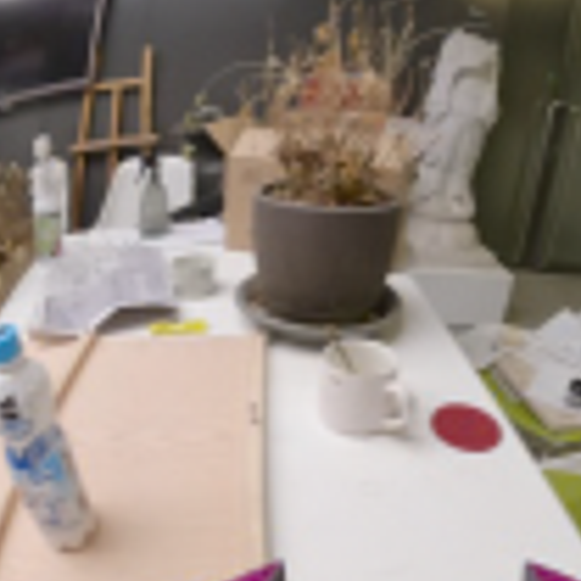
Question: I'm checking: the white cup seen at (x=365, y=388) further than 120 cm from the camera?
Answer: nope

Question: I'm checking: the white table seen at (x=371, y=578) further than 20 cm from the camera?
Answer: yep

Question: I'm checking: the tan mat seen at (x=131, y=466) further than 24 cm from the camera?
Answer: yep

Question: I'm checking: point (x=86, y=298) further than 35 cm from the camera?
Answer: yep

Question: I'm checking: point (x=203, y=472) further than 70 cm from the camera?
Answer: nope

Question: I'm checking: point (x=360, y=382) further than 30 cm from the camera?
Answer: yep

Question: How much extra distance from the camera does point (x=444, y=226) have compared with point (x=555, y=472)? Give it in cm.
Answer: 159.2

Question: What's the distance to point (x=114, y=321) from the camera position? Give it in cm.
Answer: 78.7

